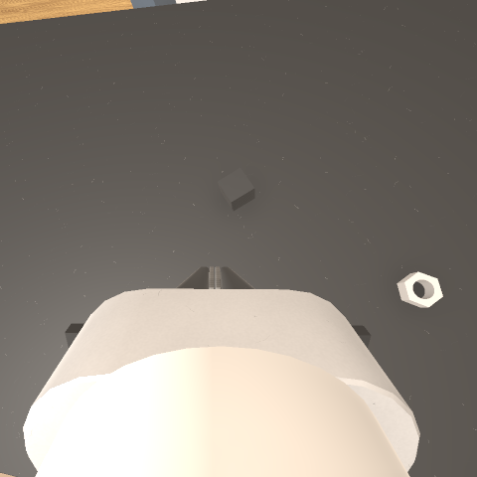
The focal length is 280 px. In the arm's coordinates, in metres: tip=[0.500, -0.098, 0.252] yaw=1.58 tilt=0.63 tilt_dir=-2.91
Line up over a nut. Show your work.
Nut: pixel (428, 287)
Spot straight below the gripper: (241, 295)
Gap right in the image: about 0.240 m
Gap up in the image: about 0.011 m
Image right, in the arm's axes = (cos(yaw), sin(yaw)) = (cos(1.58), sin(1.58)) = (-0.009, 1.000)
Image up, in the arm's axes = (-sin(yaw), cos(yaw)) = (-1.000, -0.009)
Move = gap right * image right + gap up * image up = 0.240 * (-0.009, 1.000) + 0.011 * (-1.000, -0.009) = (-0.013, 0.240) m
Target = tip + move = (0.500, -0.098) + (-0.013, 0.240) = (0.487, 0.142) m
Length of the move = sqrt((-0.013)^2 + 0.240^2) = 0.240 m
Lined up before moving (within 0.02 m)? 0.240 >= 0.02, so no
